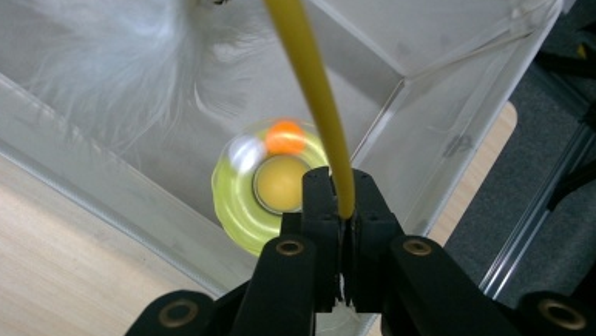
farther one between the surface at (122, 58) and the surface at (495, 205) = surface at (495, 205)
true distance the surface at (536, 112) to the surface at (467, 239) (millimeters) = 512
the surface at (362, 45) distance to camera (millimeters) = 393
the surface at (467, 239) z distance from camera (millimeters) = 1113
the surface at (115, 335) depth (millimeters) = 347
